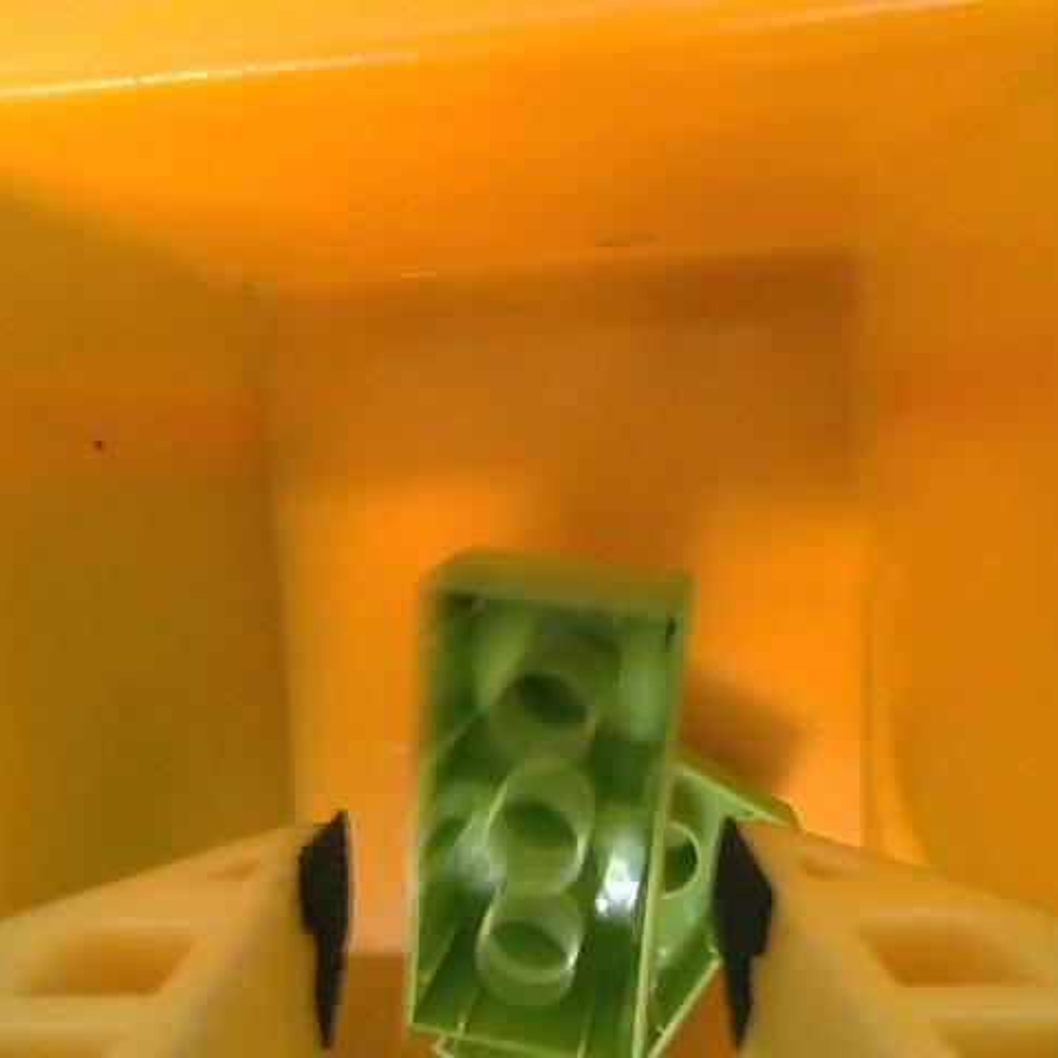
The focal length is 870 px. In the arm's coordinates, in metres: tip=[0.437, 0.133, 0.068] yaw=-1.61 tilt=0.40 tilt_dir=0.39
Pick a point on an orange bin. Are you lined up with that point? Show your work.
Orange bin: pixel (65, 554)
Spot straight below the gripper: (553, 802)
Offset right in the image ≈ -0.059 m
Offset up in the image ≈ 0.033 m
Image right, in the arm's axes = (cos(yaw), sin(yaw)) = (cos(-1.61), sin(-1.61)) = (-0.039, -0.999)
Image up, in the arm's axes = (-sin(yaw), cos(yaw)) = (0.999, -0.039)
Move = offset right * image right + offset up * image up = -0.059 * (-0.039, -0.999) + 0.033 * (0.999, -0.039) = (0.035, 0.058) m
New position = tip + move = (0.437, 0.133) + (0.035, 0.058) = (0.472, 0.191) m
Distance to move = sqrt(0.035^2 + 0.058^2) = 0.068 m
Lined up (within 0.02 m)? 0.068 >= 0.02, so no
